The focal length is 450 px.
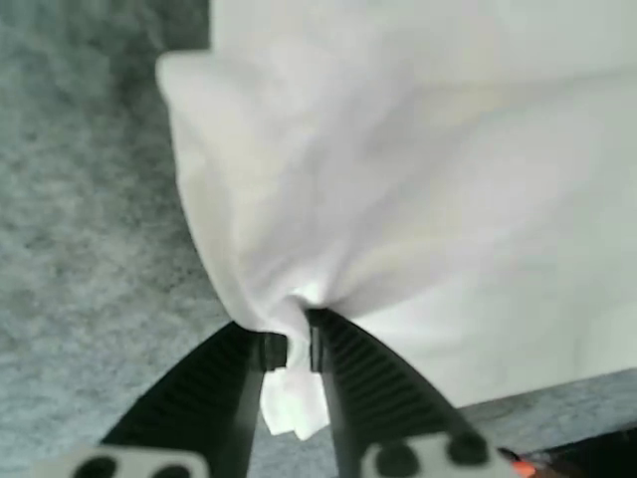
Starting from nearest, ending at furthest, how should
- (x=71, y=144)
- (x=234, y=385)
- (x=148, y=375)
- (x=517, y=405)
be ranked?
(x=71, y=144) < (x=234, y=385) < (x=148, y=375) < (x=517, y=405)

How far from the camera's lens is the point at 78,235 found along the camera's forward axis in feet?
0.26

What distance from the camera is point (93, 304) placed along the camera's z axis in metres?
0.09

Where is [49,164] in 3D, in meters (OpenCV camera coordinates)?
(-0.041, -0.012, 0.069)

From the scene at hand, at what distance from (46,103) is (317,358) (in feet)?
0.27

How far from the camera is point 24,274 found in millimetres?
85

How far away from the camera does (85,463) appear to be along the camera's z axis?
0.07 metres

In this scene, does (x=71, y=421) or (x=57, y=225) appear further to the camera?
(x=71, y=421)

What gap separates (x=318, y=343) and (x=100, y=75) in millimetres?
79

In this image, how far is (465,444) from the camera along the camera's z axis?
0.251 ft

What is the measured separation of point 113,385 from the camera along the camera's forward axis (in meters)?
0.12

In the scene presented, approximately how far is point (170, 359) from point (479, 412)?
5.08 inches

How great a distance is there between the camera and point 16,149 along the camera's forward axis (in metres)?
0.07

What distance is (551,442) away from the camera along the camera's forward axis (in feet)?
0.77

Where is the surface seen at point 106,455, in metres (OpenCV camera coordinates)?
(-0.034, 0.035, 0.073)

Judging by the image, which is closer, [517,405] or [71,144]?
[71,144]

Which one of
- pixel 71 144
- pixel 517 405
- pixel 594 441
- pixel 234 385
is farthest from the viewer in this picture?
pixel 594 441

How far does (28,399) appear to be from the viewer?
4.60 inches

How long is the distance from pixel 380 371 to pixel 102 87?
0.08 meters

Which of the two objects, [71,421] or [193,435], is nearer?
[193,435]

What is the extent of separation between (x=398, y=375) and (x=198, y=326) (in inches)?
1.85

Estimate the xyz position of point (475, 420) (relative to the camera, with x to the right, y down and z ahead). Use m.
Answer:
(0.066, 0.075, 0.188)
